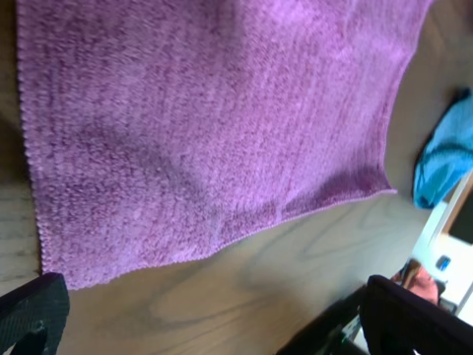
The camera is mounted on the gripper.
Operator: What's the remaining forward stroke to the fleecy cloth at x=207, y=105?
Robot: 8.2 cm more.
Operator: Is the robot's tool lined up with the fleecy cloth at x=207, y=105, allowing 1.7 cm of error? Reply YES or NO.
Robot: NO
